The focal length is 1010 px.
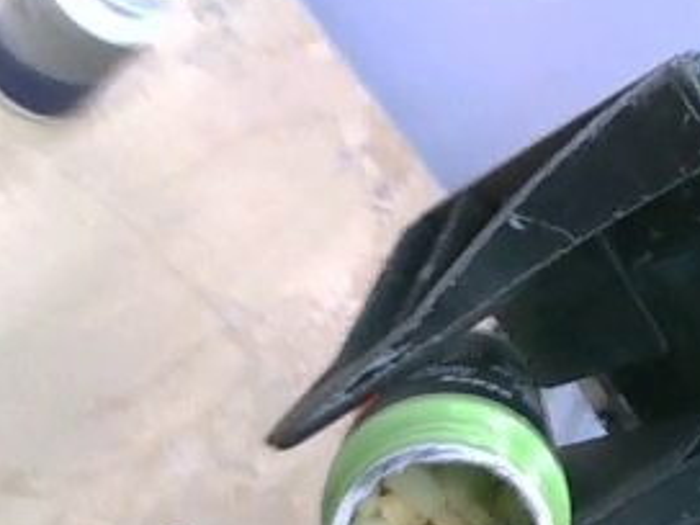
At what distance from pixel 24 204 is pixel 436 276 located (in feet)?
0.81

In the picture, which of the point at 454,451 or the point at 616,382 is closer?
the point at 454,451

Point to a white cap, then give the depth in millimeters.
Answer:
(78, 9), 412 millimeters

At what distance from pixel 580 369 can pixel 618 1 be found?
407 millimetres

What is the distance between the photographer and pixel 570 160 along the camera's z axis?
210 millimetres

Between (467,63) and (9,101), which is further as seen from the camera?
(467,63)

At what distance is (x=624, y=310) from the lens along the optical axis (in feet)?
0.79

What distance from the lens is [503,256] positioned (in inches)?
8.55

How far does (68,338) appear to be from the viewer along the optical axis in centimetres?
41.8

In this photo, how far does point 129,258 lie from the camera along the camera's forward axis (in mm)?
459

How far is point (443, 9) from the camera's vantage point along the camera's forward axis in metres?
0.66

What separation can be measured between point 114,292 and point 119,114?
9.5 centimetres

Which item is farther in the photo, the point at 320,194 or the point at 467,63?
the point at 467,63

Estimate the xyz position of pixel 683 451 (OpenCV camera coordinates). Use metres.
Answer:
(0.076, 0.043, 0.219)

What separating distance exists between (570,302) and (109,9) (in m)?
0.24

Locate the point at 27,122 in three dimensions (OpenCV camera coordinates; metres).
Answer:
(-0.133, -0.057, 0.457)

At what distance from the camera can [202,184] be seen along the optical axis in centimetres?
51.0

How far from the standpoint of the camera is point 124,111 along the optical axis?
498mm
